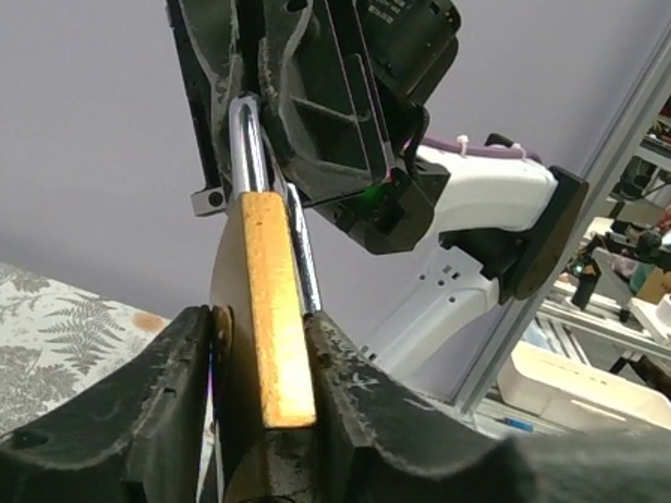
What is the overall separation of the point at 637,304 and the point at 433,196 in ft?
3.872

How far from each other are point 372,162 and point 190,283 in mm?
665

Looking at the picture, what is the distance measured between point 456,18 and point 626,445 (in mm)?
317

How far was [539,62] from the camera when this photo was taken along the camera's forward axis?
2.438ft

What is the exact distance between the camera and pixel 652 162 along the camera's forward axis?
0.961 m

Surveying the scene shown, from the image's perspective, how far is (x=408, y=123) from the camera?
0.358 m

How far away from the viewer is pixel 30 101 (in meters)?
0.754

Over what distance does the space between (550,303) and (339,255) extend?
2.108 feet

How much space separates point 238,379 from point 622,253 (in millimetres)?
1336

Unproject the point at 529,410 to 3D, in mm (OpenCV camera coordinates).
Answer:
(278, 232, 974)

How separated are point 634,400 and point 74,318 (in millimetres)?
817

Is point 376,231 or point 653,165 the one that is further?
point 653,165

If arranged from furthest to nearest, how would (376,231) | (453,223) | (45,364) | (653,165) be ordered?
(653,165) → (45,364) → (453,223) → (376,231)

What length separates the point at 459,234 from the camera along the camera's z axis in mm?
583

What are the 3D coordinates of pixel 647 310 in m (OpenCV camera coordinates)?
(0.642, 0.122, 1.413)

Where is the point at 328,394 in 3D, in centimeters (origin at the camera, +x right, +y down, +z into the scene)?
(-0.1, 2.1, 9.6)

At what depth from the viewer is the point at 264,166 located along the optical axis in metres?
0.164

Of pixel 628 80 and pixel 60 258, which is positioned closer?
pixel 628 80

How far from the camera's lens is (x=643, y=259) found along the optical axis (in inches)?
51.71

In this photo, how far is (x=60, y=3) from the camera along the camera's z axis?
70.7 cm

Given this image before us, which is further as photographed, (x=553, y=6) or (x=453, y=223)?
(x=553, y=6)

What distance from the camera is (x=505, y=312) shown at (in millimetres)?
859

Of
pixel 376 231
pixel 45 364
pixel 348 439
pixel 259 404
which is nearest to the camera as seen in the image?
pixel 348 439
